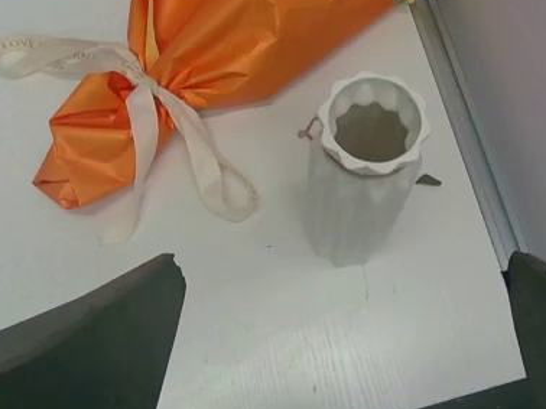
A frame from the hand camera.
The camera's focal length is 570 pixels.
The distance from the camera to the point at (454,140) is 59.6cm.
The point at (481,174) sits 60.0cm from the camera.
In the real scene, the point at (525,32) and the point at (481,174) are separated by 16.1cm, point to point.
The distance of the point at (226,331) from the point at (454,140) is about 31.0cm.
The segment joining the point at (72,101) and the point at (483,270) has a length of 42.4cm.
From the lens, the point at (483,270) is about 54.5cm away.
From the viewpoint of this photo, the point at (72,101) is 54.1cm away.
